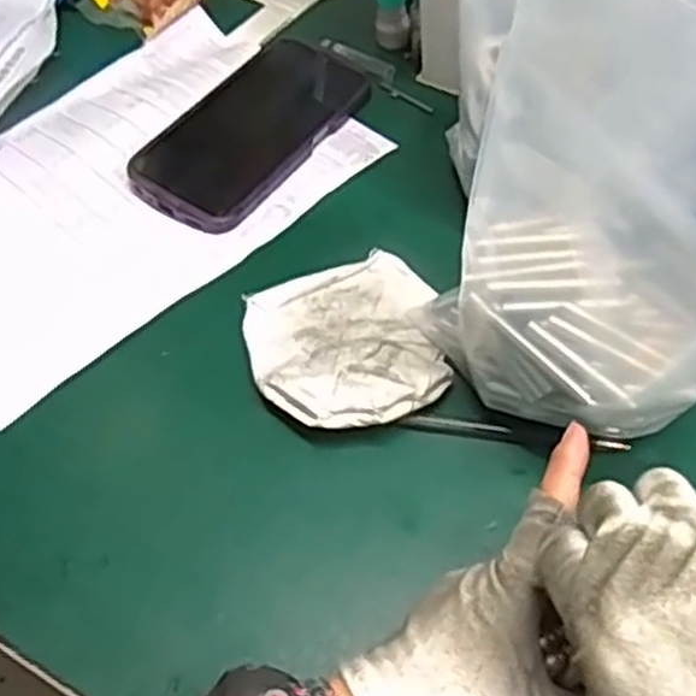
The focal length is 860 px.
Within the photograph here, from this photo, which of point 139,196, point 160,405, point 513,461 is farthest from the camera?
point 139,196

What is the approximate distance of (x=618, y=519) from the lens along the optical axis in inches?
10.47

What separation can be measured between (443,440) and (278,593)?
0.355 feet

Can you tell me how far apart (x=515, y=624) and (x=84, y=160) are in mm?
418

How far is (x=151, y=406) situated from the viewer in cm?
45.6

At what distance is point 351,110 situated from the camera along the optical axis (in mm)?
590

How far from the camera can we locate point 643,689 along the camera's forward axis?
9.31 inches

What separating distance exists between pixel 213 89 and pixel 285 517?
320mm

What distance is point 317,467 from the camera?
425 millimetres

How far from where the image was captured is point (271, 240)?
20.96 inches

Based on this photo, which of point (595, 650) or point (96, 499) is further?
point (96, 499)

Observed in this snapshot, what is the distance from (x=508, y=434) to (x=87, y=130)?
0.356 metres

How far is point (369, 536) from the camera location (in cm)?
40.3

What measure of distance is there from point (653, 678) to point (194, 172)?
410mm

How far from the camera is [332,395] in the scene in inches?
16.56

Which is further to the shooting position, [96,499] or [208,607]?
[96,499]

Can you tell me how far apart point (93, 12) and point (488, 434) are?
48.6cm

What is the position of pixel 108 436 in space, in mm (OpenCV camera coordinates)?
(-121, 46, 449)

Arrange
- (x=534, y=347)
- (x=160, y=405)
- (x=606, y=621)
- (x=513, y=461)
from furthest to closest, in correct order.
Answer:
(x=160, y=405), (x=513, y=461), (x=534, y=347), (x=606, y=621)

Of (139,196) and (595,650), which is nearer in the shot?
(595,650)

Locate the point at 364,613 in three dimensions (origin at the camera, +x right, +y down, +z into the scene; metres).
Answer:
(0.007, 0.120, 0.383)

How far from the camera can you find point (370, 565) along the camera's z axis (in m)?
0.396

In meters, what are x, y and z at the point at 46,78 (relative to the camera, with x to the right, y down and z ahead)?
(-0.209, -0.187, 0.640)
